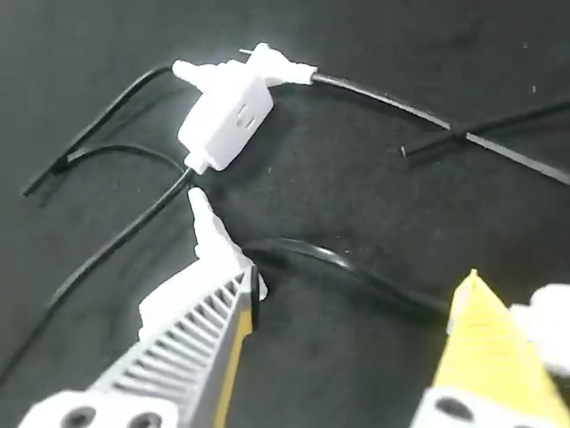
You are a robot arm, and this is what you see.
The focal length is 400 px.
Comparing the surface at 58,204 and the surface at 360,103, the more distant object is the surface at 58,204.
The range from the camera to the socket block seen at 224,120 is 20.1 cm.
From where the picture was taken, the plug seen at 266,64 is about 21.9 cm away.
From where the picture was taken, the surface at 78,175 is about 25.9 cm away.
